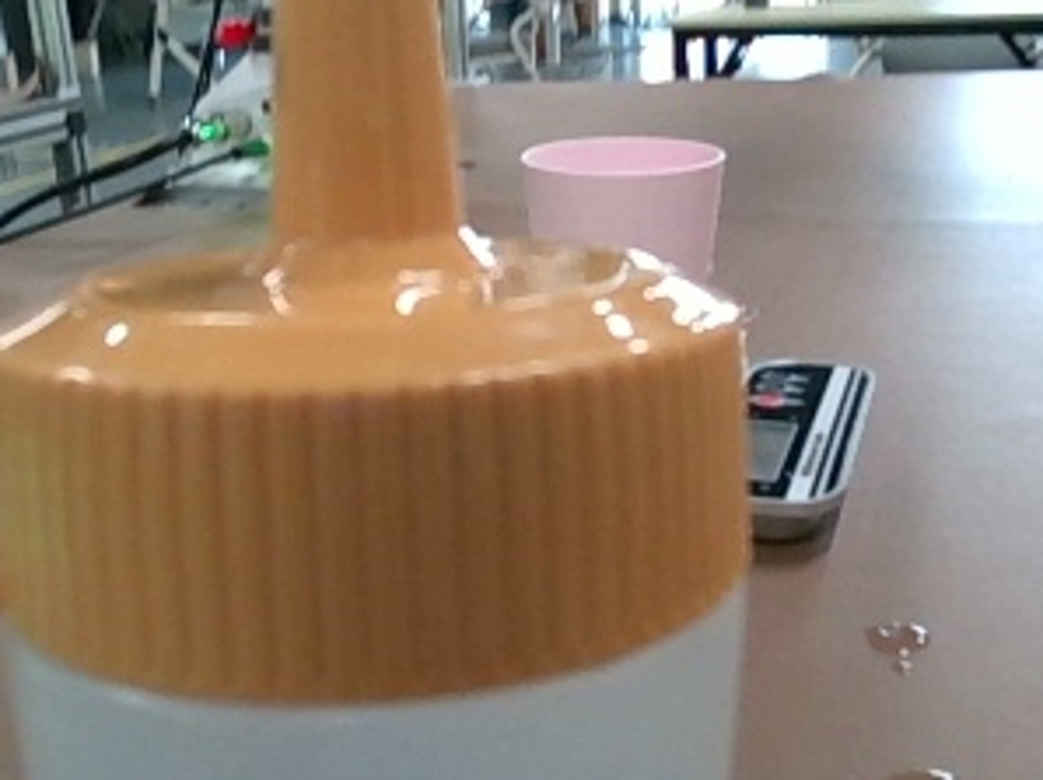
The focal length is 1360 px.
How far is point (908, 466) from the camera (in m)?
0.517
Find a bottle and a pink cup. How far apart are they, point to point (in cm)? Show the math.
Bottle: pixel (362, 561), depth ≈ 6.3 cm
Pink cup: pixel (631, 194), depth ≈ 47.1 cm
Offset in the image plane ≈ 7.3 cm
Depth offset = 47.1 - 6.3 = 40.8 cm
Distance = sqrt(offset in the image plane^2 + depth offset^2) = sqrt(7.3^2 + 40.8^2) = 41.4 cm
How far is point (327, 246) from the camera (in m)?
0.078
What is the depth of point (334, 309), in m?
0.071
